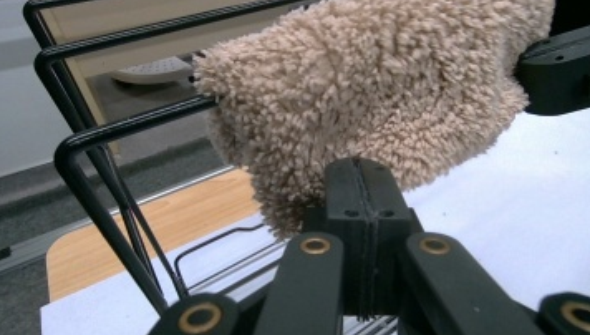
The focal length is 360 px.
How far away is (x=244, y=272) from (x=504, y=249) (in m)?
0.267

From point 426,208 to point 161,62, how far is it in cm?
163.4

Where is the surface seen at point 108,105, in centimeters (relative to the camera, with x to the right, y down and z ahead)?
(-83.2, -27.8, 165.7)

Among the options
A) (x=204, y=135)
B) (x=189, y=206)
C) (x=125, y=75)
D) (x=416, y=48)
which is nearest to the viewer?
(x=416, y=48)

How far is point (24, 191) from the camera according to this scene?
4.200 feet

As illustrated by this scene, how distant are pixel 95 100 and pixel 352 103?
138.2cm

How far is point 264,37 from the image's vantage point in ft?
0.400

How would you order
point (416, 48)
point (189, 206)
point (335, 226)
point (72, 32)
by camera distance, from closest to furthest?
point (335, 226)
point (416, 48)
point (189, 206)
point (72, 32)

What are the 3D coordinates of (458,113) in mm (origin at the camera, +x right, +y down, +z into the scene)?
(61, -20, 131)

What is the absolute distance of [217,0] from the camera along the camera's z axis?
1287mm

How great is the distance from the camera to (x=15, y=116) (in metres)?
1.153

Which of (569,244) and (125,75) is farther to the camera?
(125,75)

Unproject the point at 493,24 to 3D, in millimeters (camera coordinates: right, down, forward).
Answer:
(72, -52, 126)

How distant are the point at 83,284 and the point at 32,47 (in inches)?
39.20

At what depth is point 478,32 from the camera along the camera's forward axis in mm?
126

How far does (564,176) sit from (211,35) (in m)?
1.231

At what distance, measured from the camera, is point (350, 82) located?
0.396 feet

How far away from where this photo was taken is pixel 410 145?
130 mm

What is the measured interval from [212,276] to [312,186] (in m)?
0.271

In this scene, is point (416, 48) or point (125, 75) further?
point (125, 75)

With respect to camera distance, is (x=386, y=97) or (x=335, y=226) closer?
(x=335, y=226)

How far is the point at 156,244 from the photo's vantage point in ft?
0.828

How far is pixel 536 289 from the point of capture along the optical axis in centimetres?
32.6
